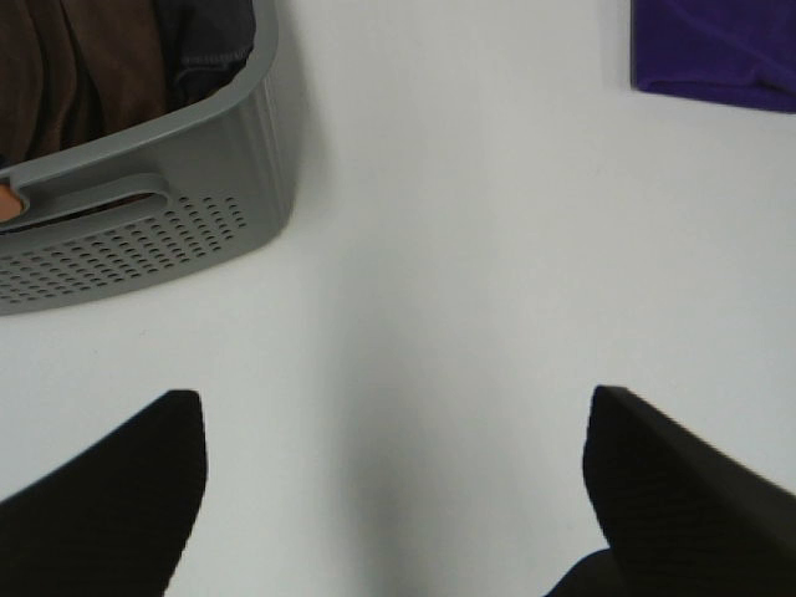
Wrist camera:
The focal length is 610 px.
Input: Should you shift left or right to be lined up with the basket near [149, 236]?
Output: left
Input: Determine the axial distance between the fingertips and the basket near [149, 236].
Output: 23.7 cm
